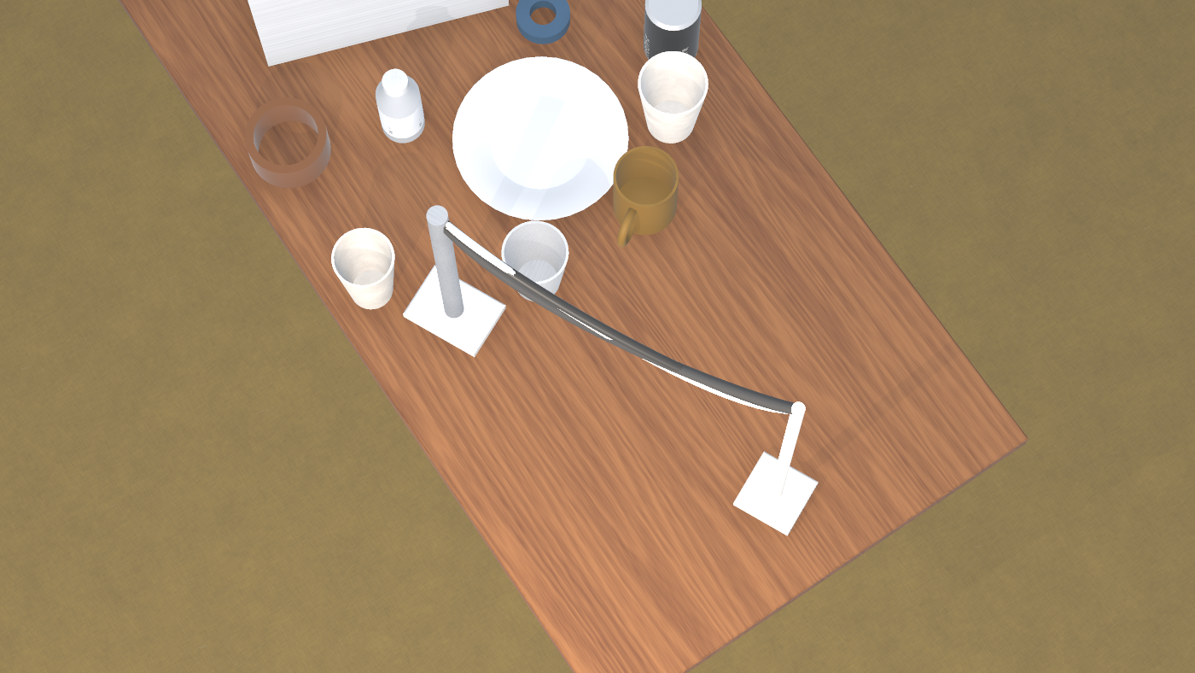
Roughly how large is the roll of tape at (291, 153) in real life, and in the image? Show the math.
Physical span ≈ 10.6 cm
Opposite edges: (274, 100), (302, 185)
Span in pixels = √((302 − 274)² + (185 − 100)²) = 89 px
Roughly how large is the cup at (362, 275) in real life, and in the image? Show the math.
Physical span ≈ 9.2 cm
Opposite edges: (362, 228), (362, 307)
Span in pixels = 307 − 228 = 79 px
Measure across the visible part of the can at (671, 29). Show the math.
Physical span ≈ 6.4 cm
Opposite edges: (644, 29), (699, 29)
Span in pixels = 699 − 644 = 55 px
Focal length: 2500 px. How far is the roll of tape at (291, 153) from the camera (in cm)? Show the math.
Distance from the camera = focal length × physical span ÷ span in pixels = 2500 × 10.6 ÷ 89 = 297.8 cm
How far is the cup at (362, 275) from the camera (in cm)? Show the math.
Distance from the camera = focal length × physical span ÷ span in pixels = 2500 × 9.2 ÷ 79 = 291.1 cm
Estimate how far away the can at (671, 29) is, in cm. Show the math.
Distance from the camera = focal length × physical span ÷ span in pixels = 2500 × 6.4 ÷ 55 = 290.9 cm
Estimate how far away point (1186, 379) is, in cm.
381.8
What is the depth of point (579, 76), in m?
2.995
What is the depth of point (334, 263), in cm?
282.3
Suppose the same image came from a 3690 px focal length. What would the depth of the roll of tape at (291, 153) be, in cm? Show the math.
Distance from the camera = focal length × physical span ÷ span in pixels = 3690 × 10.6 ÷ 89 = 439.5 cm
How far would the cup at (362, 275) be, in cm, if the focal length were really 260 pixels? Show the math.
Distance from the camera = focal length × physical span ÷ span in pixels = 260 × 9.2 ÷ 79 = 30.3 cm
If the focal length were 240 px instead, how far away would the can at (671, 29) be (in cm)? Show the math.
Distance from the camera = focal length × physical span ÷ span in pixels = 240 × 6.4 ÷ 55 = 27.9 cm
